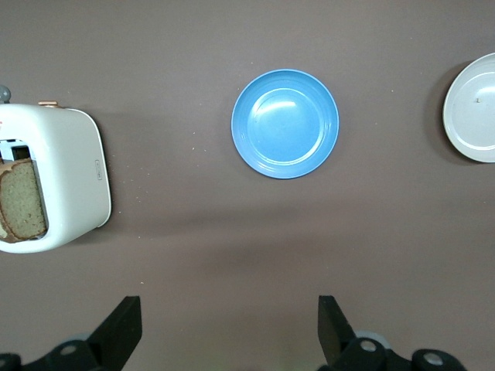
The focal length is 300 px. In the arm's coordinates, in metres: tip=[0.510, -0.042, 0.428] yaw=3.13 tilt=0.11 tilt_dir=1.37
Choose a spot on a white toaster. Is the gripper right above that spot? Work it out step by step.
White toaster: at (60, 139)
Going straight down, the gripper lands at: (249, 177)
Error right in the image: about -0.280 m
Error up in the image: about 0.084 m
Image right, in the arm's axes = (cos(yaw), sin(yaw)) = (cos(3.13), sin(3.13)) = (-1.000, 0.012)
Image up, in the arm's axes = (-sin(yaw), cos(yaw)) = (-0.012, -1.000)
Move = error right * image right + error up * image up = -0.280 * (-1.000, 0.012) + 0.084 * (-0.012, -1.000) = (0.279, -0.087) m
Goal = tip + move = (0.510, -0.042) + (0.279, -0.087) = (0.789, -0.129) m
Distance to move = sqrt(0.279^2 + (-0.087)^2) = 0.292 m
Lined up (within 0.02 m)? 0.292 >= 0.02, so no
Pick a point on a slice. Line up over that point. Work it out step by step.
Slice: at (23, 223)
Going straight down, the gripper lands at: (249, 177)
Error right in the image: about -0.313 m
Error up in the image: about -0.031 m
Image right, in the arm's axes = (cos(yaw), sin(yaw)) = (cos(3.13), sin(3.13)) = (-1.000, 0.012)
Image up, in the arm's axes = (-sin(yaw), cos(yaw)) = (-0.012, -1.000)
Move = error right * image right + error up * image up = -0.313 * (-1.000, 0.012) + (-0.031) * (-0.012, -1.000) = (0.313, 0.027) m
Goal = tip + move = (0.510, -0.042) + (0.313, 0.027) = (0.823, -0.015) m
Distance to move = sqrt(0.313^2 + 0.027^2) = 0.314 m
Lined up before the move (within 0.02 m)? 0.314 >= 0.02, so no
